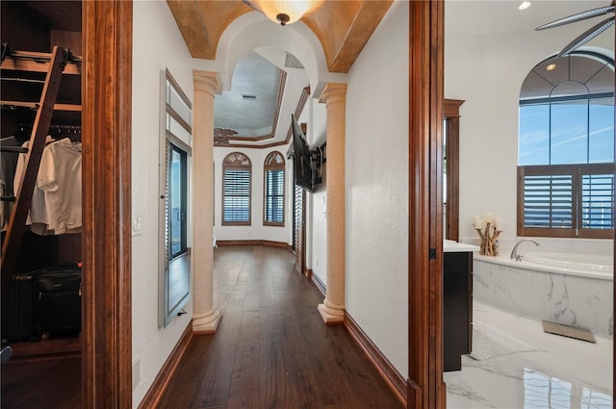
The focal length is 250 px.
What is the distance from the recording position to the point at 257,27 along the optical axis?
255 centimetres

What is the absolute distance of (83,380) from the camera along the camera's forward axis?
3.78 ft

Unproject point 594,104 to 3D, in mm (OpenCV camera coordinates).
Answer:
(4744, -1658, 4195)

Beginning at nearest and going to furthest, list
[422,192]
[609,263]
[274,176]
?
1. [422,192]
2. [609,263]
3. [274,176]

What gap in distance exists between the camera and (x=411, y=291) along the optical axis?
1533 mm

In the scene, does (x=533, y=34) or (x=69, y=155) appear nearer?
(x=69, y=155)

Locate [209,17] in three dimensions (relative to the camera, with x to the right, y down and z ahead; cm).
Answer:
(-82, -155, 210)

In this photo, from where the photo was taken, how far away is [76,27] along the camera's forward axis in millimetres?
2289

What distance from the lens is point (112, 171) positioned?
116cm

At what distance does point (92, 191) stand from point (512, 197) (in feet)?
16.7

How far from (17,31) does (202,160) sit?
1.72m

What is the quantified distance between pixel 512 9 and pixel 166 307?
5.28 m

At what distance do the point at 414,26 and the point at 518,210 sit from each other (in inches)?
152

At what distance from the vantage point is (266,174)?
8.51 meters

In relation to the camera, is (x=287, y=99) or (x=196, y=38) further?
(x=287, y=99)

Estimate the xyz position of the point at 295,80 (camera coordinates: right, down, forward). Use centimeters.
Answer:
(-20, -208, 425)

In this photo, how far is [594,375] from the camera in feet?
6.30

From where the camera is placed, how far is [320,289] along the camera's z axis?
377 centimetres

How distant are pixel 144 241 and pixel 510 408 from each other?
8.15 ft

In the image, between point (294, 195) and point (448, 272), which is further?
point (294, 195)

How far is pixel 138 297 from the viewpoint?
139 centimetres

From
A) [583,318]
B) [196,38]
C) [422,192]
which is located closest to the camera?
[422,192]

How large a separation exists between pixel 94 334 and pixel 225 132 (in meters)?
5.38
